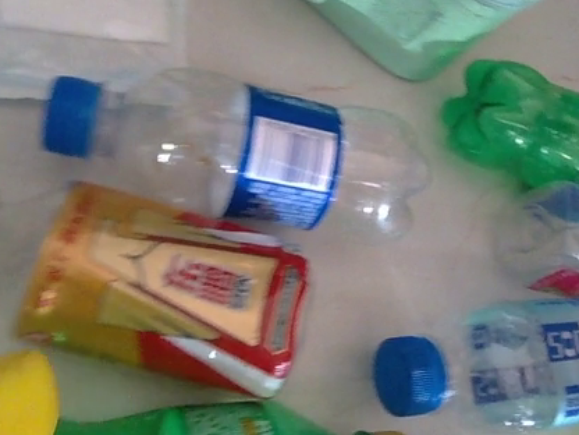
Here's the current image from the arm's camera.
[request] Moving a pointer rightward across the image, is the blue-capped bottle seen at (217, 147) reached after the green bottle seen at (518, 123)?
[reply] No.
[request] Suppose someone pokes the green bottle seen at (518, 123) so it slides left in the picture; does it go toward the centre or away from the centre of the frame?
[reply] Toward the centre.
